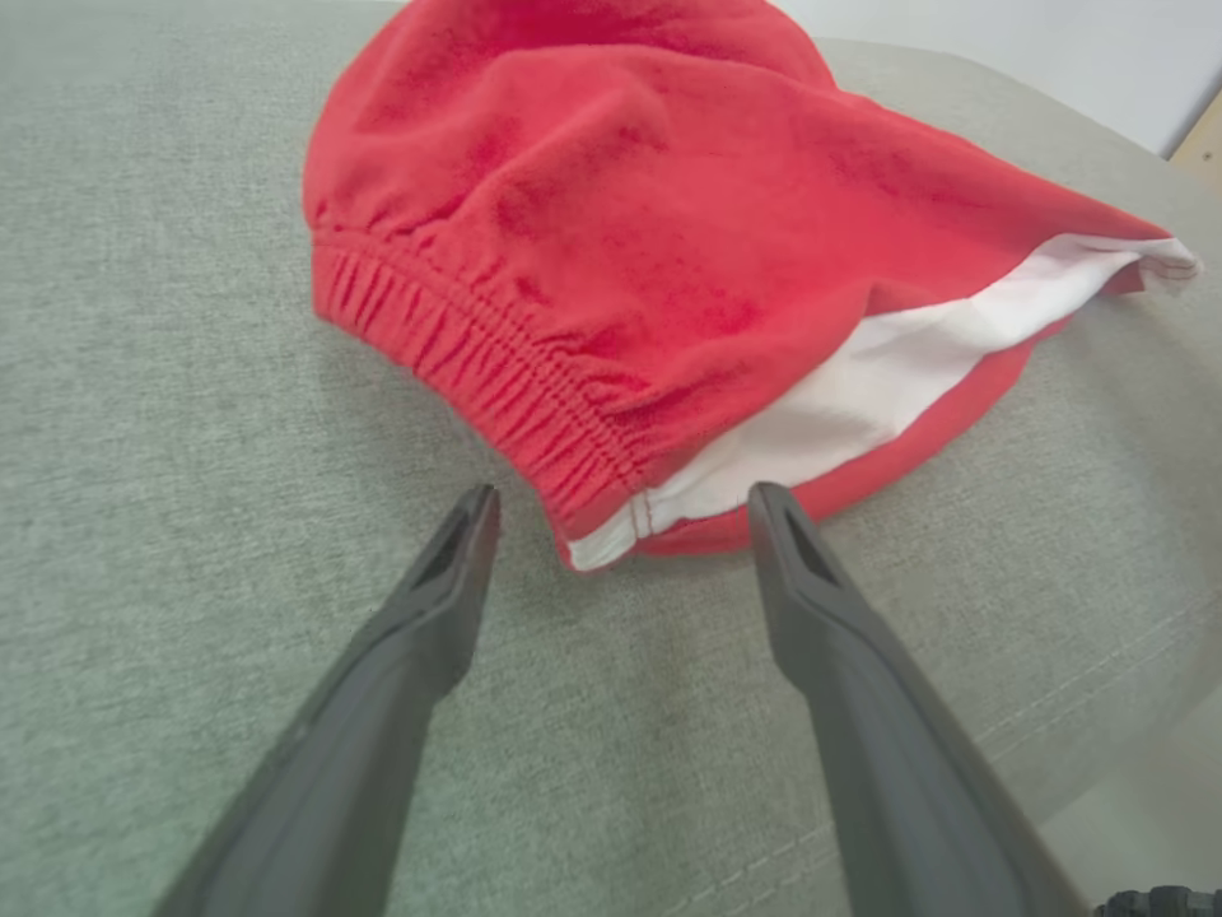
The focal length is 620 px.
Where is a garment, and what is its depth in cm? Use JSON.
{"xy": [714, 278], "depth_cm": 14.9}
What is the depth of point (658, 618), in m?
0.138
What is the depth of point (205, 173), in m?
0.181
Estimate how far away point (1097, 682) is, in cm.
16.5
